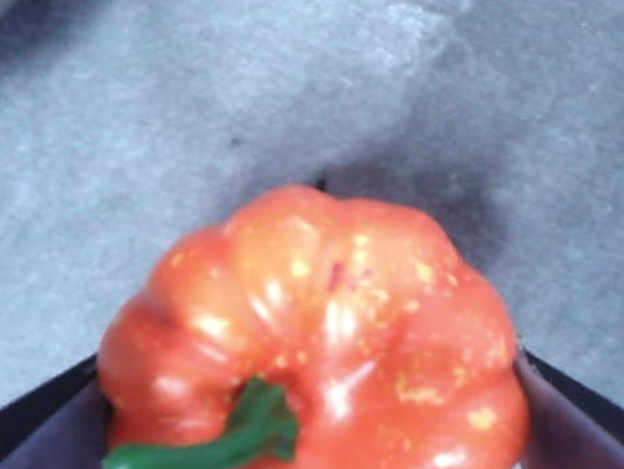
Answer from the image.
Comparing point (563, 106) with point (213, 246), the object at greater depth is point (563, 106).
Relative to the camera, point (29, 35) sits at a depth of 6.2 in.
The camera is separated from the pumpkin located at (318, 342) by 4.0 in.
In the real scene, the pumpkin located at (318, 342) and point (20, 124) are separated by 4.2 in, point to point.
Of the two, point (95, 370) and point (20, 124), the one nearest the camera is point (95, 370).
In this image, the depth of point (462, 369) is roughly 4.0 in.
